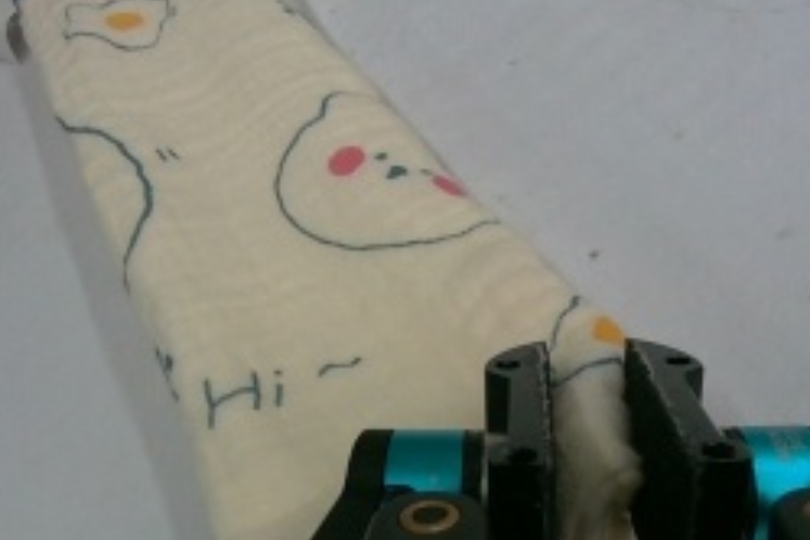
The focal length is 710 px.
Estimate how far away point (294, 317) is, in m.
0.132
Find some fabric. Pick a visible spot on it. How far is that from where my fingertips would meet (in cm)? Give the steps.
Where the fingertips would meet: pixel (568, 417), depth ≈ 11.2 cm
Fabric: pixel (333, 287), depth ≈ 13.3 cm
Ahead = object depth − fingertip depth = 13.3 − 11.2 = 2.1 cm
Right of the fingertips ≈ -4.3 cm
Down from the fingertips ≈ -2.3 cm
Distance = √(ahead² + right² + down²) = √(2.1² + (-4.3)² + (-2.3)²) = 5.3 cm
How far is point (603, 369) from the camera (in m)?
0.103
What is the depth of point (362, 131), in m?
0.164
